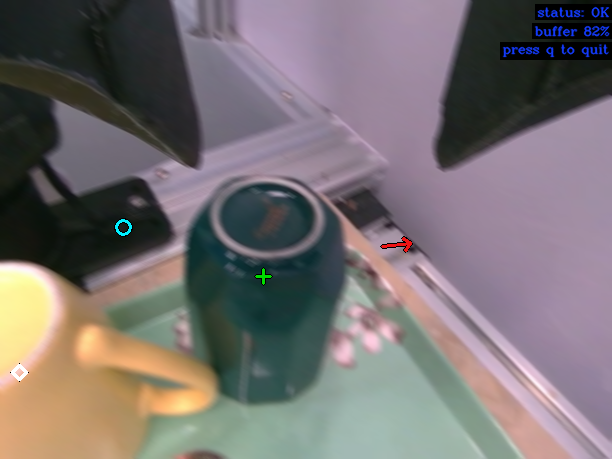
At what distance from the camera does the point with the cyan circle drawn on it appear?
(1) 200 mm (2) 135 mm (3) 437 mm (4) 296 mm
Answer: 4
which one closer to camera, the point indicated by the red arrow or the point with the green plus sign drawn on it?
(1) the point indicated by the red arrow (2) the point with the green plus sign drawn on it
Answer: 2
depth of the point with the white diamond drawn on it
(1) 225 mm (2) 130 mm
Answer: 2
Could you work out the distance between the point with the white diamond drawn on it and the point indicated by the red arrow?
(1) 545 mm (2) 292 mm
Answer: 2
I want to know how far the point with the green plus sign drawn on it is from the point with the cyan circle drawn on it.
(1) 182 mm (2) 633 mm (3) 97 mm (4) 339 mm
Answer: 1
